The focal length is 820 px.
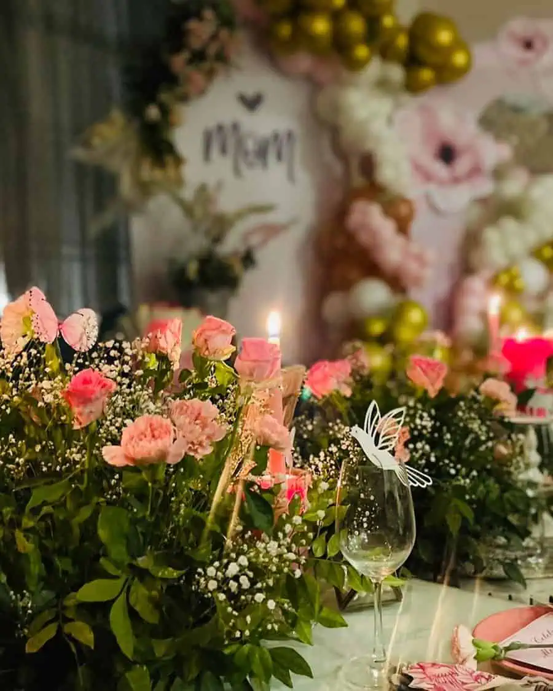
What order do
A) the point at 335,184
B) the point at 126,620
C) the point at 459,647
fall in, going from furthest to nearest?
1. the point at 335,184
2. the point at 459,647
3. the point at 126,620

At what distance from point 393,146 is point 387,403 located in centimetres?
172

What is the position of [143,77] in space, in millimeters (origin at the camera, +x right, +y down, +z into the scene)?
(-438, -881, 2695)

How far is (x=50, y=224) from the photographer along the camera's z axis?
8.36 feet

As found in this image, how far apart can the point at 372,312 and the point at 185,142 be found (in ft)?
2.85

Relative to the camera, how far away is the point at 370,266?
2.75 meters

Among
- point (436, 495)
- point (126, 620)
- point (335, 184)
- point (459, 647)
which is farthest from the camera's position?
point (335, 184)

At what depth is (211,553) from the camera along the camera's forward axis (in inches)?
28.5

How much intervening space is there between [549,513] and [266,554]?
627 mm

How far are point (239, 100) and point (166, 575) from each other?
2.42 m

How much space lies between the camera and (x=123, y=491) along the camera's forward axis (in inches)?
28.6

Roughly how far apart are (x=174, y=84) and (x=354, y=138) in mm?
626

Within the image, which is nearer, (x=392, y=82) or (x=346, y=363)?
(x=346, y=363)

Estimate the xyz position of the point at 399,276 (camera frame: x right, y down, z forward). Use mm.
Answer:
(404, -227, 2701)

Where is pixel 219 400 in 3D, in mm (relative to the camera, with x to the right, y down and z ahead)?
(-56, 54, 804)

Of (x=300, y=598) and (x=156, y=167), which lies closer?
(x=300, y=598)

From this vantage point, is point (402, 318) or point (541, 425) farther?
point (402, 318)

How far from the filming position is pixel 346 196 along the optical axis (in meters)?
2.94

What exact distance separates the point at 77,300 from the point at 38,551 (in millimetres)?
1941

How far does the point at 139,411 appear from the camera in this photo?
785 millimetres

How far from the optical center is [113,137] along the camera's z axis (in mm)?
2639

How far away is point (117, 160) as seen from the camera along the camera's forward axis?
2.65 meters

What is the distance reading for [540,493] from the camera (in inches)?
48.2
